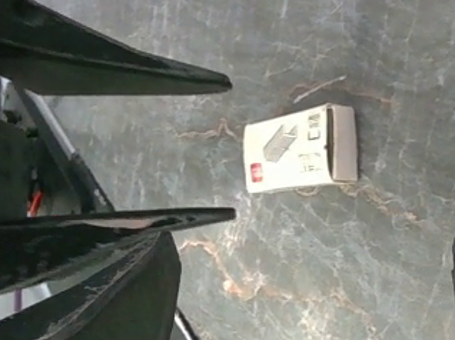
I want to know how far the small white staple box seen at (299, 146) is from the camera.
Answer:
9.8 inches.
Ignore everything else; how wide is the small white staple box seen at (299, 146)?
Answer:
1.2 inches.
